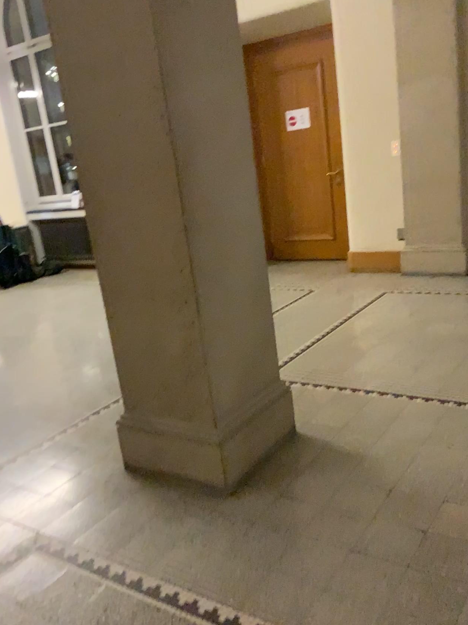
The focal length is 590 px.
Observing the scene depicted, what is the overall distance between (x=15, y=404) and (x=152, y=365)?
63.5 inches

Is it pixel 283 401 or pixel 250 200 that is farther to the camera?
pixel 283 401

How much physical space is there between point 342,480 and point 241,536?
20.3 inches

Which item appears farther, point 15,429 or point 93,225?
point 15,429

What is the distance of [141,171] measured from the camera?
231cm

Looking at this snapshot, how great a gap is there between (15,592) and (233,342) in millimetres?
1221

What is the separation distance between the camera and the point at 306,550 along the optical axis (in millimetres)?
2065

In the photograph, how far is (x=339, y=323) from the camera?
4.48 meters

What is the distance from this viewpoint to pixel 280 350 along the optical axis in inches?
161

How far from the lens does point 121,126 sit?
7.55ft

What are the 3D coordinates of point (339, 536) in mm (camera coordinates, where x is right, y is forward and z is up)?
(378, 2110, -798)

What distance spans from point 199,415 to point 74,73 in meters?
1.47

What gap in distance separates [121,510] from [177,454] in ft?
1.09

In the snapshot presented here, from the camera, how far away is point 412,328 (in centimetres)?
414

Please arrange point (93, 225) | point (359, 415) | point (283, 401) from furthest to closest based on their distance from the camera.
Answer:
1. point (359, 415)
2. point (283, 401)
3. point (93, 225)

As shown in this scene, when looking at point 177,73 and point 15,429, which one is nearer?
point 177,73

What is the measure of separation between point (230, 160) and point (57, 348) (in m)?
2.85

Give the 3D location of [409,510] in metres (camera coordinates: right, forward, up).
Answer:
(0.65, 2.19, -0.74)

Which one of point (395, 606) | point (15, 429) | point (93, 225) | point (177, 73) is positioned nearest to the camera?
point (395, 606)

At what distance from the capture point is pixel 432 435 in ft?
8.89

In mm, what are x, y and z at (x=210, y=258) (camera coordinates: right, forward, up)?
(-91, 2369, 214)

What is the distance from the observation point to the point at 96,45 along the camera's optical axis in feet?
7.42

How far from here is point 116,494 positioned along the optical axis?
2597mm
